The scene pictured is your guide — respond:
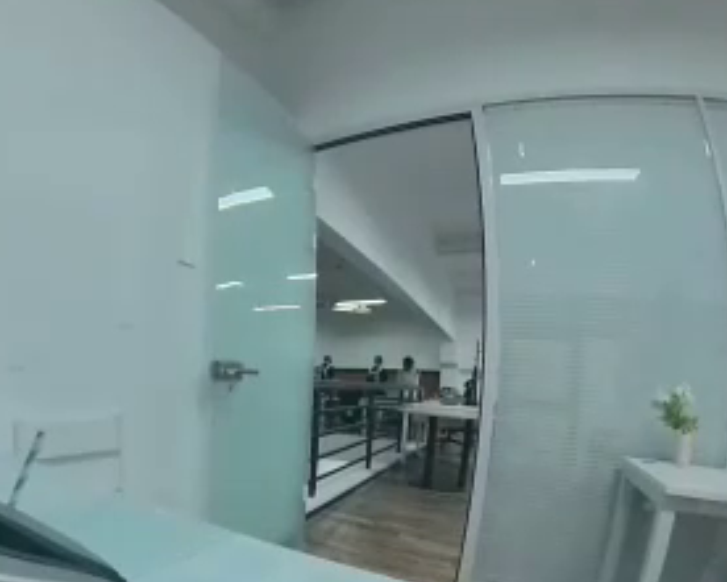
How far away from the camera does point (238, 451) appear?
1.45 m

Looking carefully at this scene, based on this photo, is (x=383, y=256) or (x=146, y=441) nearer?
(x=146, y=441)

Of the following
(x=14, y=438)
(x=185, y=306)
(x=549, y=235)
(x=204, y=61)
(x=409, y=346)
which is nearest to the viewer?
(x=14, y=438)

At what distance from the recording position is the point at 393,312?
4.22 m

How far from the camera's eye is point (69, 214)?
936 millimetres

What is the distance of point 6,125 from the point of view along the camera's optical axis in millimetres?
788

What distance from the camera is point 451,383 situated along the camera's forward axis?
4.16 m

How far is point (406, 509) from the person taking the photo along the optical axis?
8.979 ft

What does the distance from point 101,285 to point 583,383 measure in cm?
181.5

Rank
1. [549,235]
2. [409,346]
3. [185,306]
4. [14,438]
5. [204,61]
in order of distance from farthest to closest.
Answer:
[409,346] → [549,235] → [204,61] → [185,306] → [14,438]

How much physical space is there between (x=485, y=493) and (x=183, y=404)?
1343 millimetres

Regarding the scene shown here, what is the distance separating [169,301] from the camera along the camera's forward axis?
4.060 ft

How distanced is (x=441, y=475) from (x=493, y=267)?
2.66m

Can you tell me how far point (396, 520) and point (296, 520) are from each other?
100.1cm

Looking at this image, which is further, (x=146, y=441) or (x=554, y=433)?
(x=554, y=433)

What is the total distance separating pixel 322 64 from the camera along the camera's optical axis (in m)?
2.41

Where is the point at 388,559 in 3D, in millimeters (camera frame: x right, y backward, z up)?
(225, -1878, -1395)

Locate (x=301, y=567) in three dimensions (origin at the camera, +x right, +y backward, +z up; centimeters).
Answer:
(-4.9, -35.9, -29.2)

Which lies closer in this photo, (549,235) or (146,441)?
(146,441)

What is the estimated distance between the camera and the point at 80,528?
1.168ft

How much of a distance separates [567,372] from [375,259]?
1.93 metres

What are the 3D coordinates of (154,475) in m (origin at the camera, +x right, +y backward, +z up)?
(-0.649, -1.046, -0.570)

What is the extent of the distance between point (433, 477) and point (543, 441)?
2314 mm
